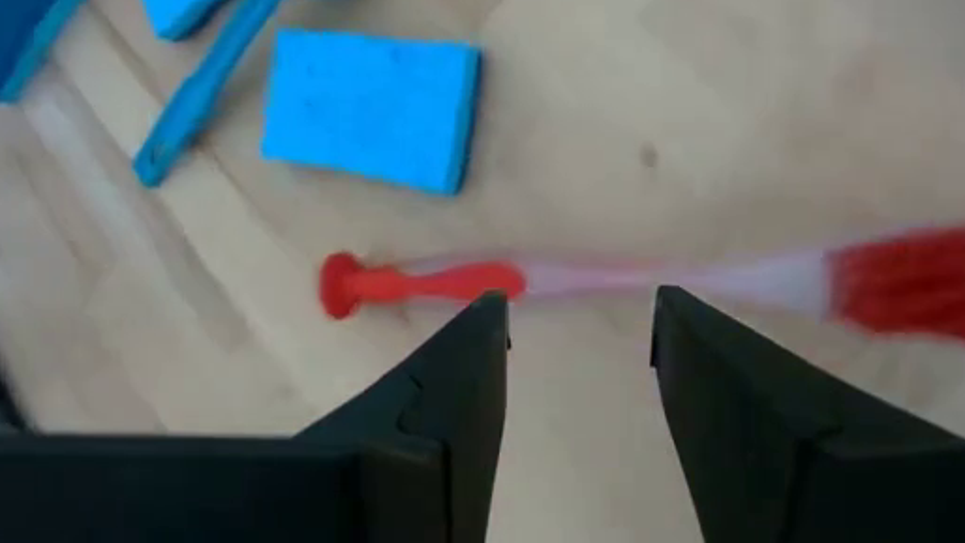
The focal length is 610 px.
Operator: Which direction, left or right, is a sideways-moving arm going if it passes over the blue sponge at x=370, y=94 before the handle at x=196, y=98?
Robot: left
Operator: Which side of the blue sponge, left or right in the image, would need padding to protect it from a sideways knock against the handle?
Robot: left
